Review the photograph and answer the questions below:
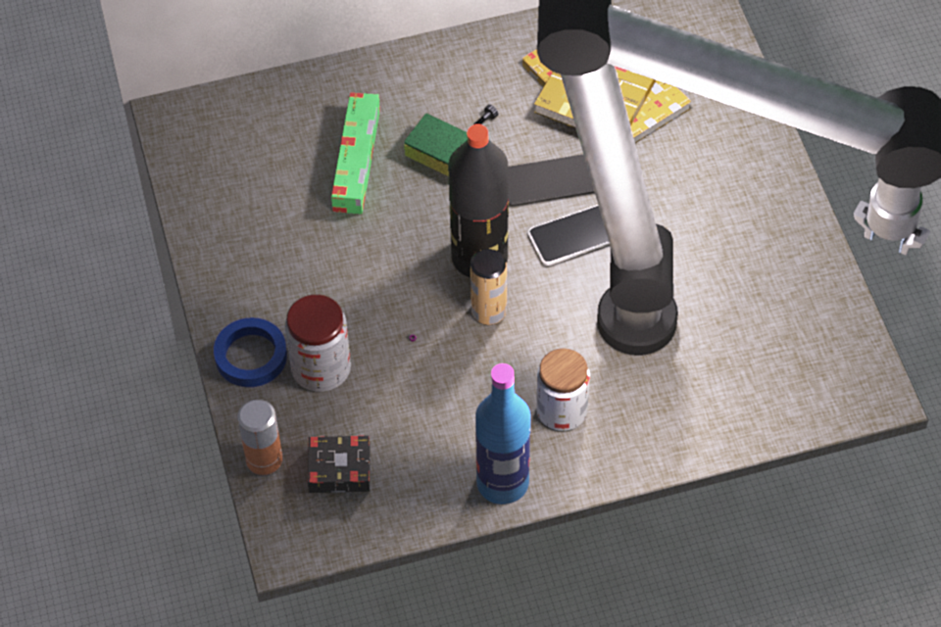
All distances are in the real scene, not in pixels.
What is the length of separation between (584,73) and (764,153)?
0.811 meters

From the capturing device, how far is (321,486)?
3339 millimetres

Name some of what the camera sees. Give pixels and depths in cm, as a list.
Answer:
- bottle (502, 441): 318.8 cm
- can (260, 437): 327.6 cm

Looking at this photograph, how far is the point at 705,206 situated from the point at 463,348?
456mm

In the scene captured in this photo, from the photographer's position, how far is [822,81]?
2999 mm

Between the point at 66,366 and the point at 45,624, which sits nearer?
the point at 45,624

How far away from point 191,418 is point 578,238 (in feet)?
3.328

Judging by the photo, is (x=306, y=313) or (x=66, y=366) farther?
(x=66, y=366)

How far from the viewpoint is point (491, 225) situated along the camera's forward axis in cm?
343.9

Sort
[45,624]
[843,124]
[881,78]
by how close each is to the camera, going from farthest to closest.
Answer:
[881,78]
[45,624]
[843,124]

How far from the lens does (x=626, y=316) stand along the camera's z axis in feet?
11.277

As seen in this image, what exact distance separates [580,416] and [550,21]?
2.374 ft

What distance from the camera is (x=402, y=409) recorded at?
135.04 inches

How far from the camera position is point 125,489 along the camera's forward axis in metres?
4.191

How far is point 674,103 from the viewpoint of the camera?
12.151ft

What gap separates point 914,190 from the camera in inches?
123.16

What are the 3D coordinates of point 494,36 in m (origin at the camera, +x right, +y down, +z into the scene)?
(0.039, -0.453, 3.809)

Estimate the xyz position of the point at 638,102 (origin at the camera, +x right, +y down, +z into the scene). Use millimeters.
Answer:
(266, -334, 3677)
